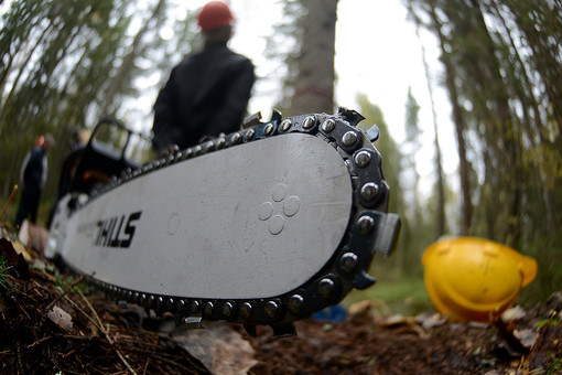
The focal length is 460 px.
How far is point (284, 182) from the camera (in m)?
0.500
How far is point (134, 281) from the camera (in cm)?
61.4
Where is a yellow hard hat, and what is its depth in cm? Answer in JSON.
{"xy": [474, 277], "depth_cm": 94.3}
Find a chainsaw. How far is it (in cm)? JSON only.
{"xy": [237, 224], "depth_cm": 52.5}
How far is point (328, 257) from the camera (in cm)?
45.0
